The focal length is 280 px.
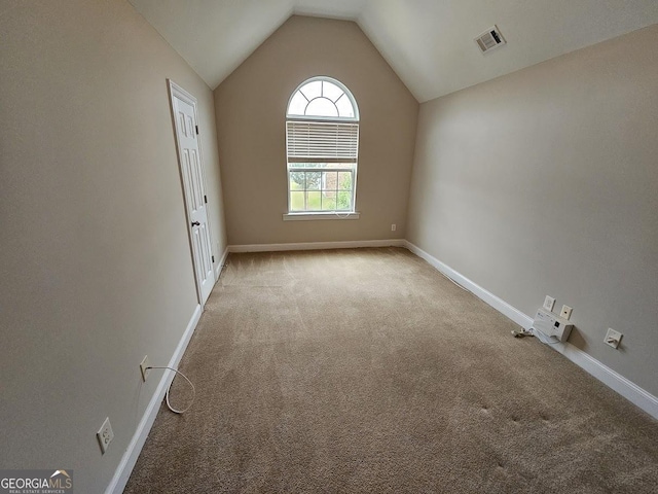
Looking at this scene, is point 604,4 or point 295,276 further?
point 295,276

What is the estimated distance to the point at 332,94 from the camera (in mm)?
4008

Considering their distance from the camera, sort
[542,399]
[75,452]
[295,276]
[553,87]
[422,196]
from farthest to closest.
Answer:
[422,196] → [295,276] → [553,87] → [542,399] → [75,452]

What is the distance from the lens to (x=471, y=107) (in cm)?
310

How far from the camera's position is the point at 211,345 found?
88.7 inches

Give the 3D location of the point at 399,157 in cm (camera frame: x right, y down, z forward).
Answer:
(107, -136, 432)

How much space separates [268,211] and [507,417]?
11.6 ft

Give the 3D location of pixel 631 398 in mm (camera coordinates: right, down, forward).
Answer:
(1890, 947, 1769)

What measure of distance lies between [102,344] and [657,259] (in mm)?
2908

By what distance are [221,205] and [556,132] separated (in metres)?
3.66

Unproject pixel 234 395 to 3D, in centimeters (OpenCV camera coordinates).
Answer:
(-59, 93, 178)

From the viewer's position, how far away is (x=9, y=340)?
2.53 feet

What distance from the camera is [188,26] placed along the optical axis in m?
2.07

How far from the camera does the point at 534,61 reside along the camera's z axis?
2.29 m

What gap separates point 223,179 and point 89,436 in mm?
3354

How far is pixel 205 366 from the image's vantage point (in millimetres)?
2018

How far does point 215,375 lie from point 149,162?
1451 millimetres

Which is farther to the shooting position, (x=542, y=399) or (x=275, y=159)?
(x=275, y=159)

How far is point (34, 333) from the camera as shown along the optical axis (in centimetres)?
85

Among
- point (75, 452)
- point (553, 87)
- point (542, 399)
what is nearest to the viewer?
point (75, 452)

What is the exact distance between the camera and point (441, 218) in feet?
12.4

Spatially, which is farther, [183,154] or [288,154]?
[288,154]

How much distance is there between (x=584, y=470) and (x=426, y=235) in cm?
307
